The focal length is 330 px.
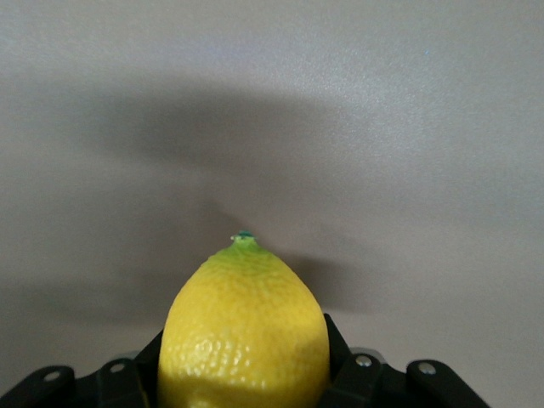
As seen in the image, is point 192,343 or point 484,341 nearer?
point 192,343

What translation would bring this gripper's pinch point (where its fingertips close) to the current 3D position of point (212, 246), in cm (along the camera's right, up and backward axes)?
(-2.2, 3.8, -1.2)

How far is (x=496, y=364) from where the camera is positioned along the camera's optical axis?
0.607 ft

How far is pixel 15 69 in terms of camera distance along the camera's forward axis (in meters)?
0.153

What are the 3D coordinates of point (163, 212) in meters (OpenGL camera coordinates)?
(-0.057, -0.004, -0.170)

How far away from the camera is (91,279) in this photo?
180 millimetres

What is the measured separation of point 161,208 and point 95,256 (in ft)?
0.153

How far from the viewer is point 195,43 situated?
0.487ft

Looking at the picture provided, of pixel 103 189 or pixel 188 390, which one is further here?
pixel 103 189

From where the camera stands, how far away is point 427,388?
95mm

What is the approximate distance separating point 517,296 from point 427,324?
49mm

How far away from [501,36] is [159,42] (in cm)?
15.3

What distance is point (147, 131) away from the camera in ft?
0.522

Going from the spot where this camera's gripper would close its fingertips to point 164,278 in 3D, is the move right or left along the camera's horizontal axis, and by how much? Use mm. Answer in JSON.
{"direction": "left", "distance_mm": 50}

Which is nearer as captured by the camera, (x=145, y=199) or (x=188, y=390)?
(x=188, y=390)

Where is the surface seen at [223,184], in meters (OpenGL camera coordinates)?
(-0.026, 0.010, -0.165)

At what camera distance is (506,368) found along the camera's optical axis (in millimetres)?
186

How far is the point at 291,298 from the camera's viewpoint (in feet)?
0.379

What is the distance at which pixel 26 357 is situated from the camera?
7.59 inches

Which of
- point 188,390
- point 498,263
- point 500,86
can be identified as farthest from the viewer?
point 498,263

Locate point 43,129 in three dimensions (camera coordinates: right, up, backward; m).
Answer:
(-0.113, 0.037, -0.160)

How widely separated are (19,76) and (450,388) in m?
0.214

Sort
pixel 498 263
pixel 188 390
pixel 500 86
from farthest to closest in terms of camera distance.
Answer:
pixel 498 263 > pixel 500 86 > pixel 188 390

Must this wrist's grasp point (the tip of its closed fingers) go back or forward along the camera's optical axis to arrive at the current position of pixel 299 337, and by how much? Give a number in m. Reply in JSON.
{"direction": "back", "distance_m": 0.056}

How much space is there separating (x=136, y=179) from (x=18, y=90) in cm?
6.8

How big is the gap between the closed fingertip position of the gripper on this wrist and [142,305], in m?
0.066

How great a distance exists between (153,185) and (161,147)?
20 millimetres
